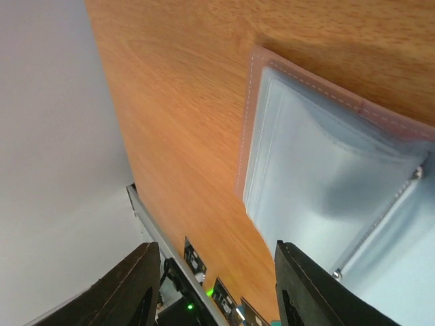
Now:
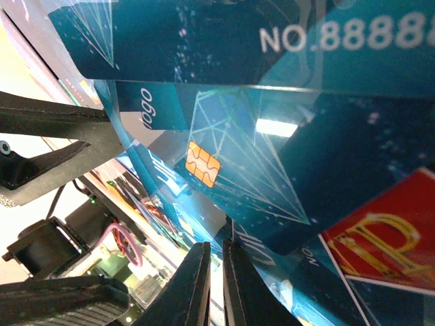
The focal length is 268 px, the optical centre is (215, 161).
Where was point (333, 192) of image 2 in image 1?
out of view
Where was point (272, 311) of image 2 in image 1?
on the gripper
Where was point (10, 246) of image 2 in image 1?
out of view
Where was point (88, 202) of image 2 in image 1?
[186, 306]
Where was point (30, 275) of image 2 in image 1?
out of view
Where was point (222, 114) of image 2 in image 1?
out of view
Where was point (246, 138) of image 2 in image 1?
out of view
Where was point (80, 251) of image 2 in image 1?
out of view
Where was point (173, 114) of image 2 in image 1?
out of view
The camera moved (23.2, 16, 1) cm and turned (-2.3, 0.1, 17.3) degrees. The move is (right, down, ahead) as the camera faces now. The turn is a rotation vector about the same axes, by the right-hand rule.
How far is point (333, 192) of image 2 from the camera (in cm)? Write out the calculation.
Match in image 1: out of view, so can't triangulate
Depth by eye ≈ 3.9 cm
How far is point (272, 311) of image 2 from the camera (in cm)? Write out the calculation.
Match in image 1: it moves with the camera, so can't triangulate
Depth by eye ≈ 5.3 cm
